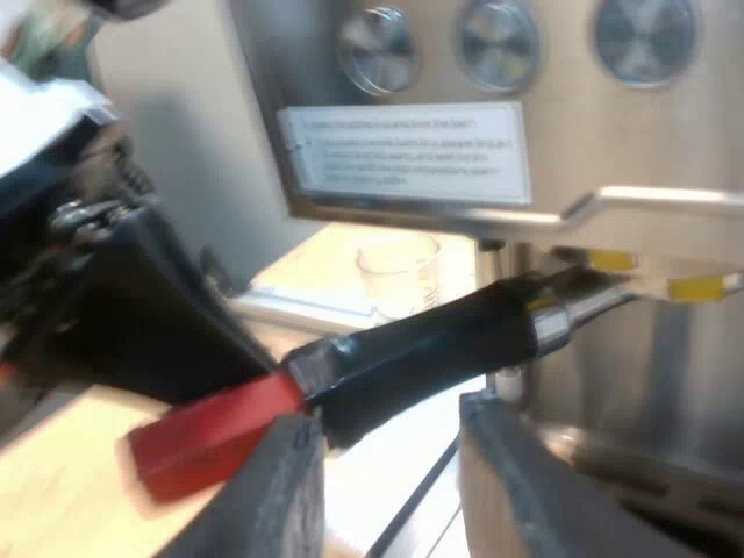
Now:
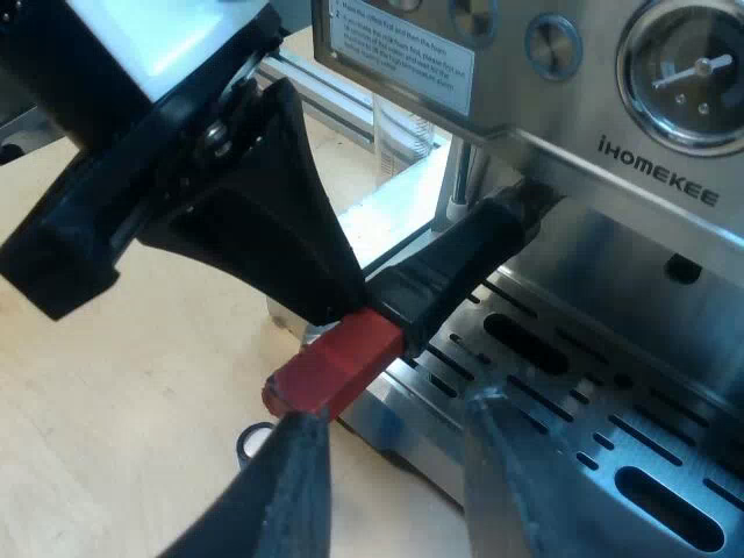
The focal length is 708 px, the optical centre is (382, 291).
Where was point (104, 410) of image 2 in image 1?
out of view
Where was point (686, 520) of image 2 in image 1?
out of view
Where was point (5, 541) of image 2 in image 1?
out of view
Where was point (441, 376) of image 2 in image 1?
out of view
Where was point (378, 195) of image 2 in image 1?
hidden
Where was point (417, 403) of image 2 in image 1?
out of view
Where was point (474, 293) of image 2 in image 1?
hidden
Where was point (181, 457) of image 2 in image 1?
out of view
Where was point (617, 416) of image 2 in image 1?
out of view
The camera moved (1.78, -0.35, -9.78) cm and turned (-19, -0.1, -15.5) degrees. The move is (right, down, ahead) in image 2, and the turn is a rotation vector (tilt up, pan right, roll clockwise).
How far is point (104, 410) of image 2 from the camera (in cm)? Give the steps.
In image 1: out of view, so can't triangulate
Depth: about 44.2 cm
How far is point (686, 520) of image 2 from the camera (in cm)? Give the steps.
In image 1: out of view, so can't triangulate
Depth: about 34.9 cm
